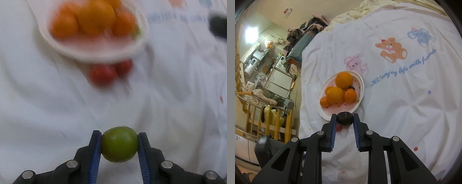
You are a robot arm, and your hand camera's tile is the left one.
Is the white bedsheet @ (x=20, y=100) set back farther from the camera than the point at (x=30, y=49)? No
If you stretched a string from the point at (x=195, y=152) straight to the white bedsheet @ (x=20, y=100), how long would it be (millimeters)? 264 millimeters
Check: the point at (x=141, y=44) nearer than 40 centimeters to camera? Yes
